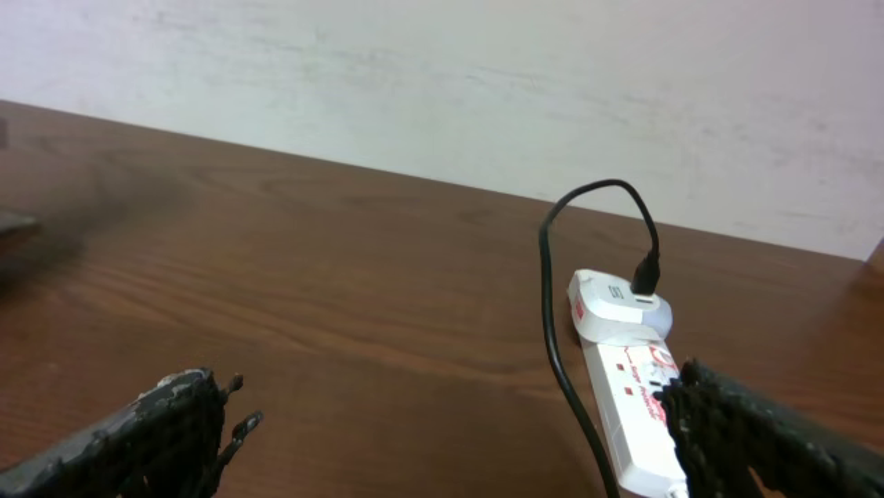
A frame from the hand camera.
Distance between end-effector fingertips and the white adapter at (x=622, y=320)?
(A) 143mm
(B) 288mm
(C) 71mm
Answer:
B
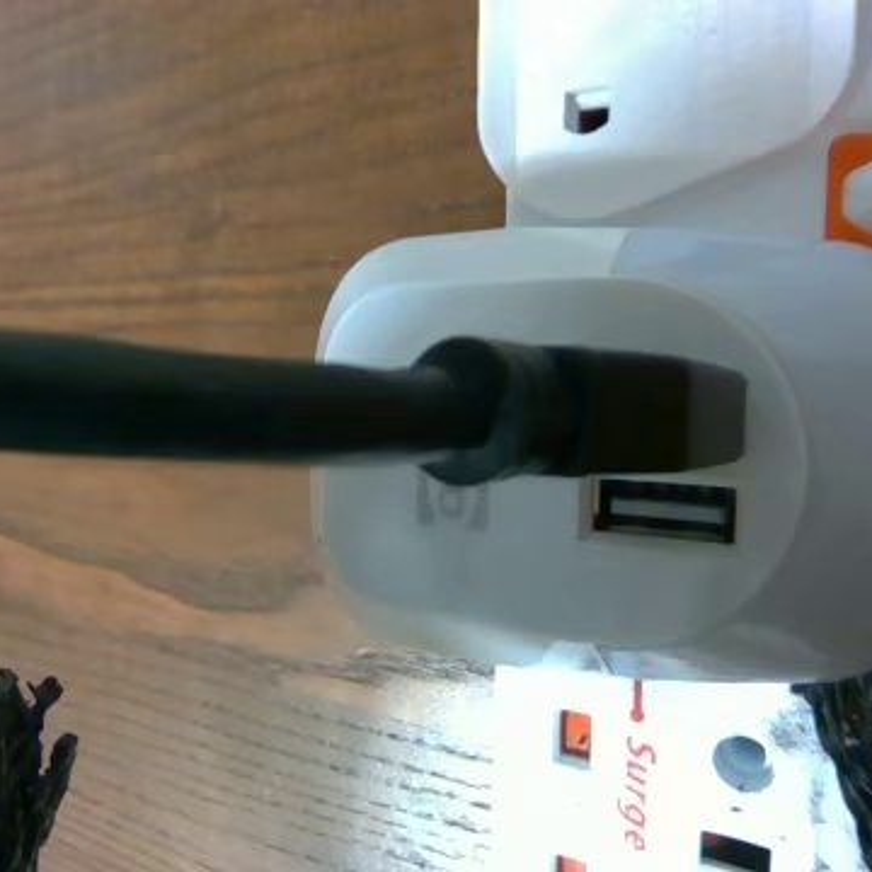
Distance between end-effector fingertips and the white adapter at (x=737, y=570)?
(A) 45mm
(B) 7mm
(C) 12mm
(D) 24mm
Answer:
A
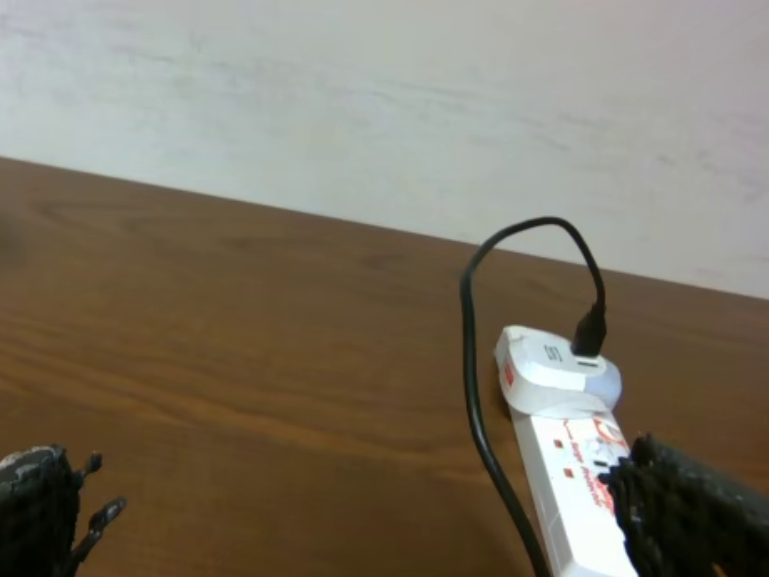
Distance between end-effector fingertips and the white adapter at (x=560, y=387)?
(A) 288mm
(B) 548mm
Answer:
A
